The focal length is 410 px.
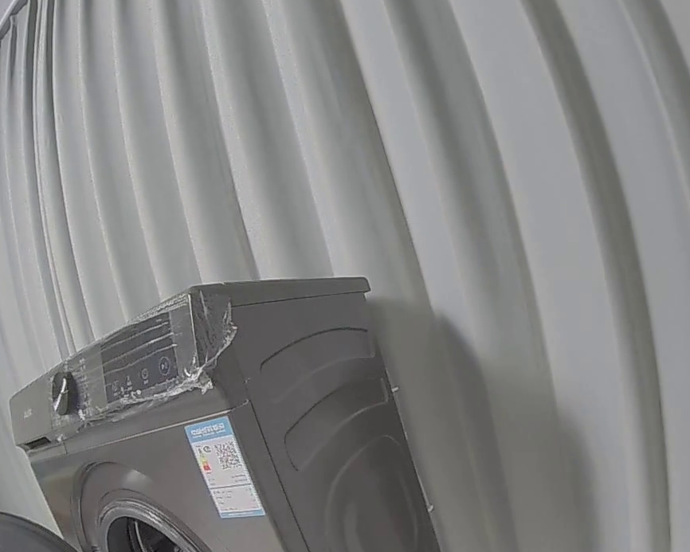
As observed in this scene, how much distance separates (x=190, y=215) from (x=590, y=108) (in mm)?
944

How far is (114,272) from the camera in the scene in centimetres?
127.6

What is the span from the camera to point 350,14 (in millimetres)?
912

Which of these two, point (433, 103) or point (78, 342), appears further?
point (78, 342)

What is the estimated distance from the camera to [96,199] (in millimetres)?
1314

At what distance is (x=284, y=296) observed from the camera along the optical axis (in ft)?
1.746

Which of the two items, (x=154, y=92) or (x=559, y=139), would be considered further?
(x=154, y=92)

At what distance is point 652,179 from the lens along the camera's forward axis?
1.961 feet

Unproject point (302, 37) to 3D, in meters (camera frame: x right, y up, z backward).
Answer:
(-0.108, 0.533, -0.916)

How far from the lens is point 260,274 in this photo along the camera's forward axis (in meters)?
1.069

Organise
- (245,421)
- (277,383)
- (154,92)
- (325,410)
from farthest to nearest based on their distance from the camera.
(154,92) → (325,410) → (277,383) → (245,421)

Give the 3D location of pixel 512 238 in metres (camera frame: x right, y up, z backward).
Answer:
(0.319, 0.083, -0.775)

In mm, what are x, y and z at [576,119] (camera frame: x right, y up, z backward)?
(375, 287, -643)

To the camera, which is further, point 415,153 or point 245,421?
point 415,153

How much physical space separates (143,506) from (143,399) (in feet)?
0.639

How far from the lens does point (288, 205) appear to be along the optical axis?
0.987m

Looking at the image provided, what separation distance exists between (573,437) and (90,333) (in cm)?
155.0

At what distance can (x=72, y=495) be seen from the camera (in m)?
0.584

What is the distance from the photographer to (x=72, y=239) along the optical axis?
1.389 meters

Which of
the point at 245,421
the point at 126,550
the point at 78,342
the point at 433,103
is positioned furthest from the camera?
the point at 78,342

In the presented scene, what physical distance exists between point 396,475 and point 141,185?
1081mm

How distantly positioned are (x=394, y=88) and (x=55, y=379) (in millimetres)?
772

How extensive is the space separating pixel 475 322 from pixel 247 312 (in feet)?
1.442
